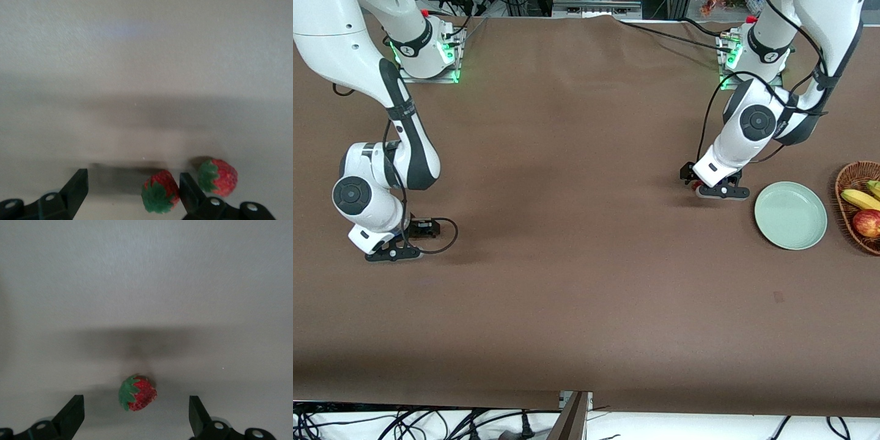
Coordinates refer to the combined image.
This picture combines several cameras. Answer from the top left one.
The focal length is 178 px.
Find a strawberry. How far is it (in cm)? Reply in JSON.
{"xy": [159, 190], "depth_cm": 14.0}
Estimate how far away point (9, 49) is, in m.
0.138
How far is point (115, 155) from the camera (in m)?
0.161
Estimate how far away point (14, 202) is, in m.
0.099
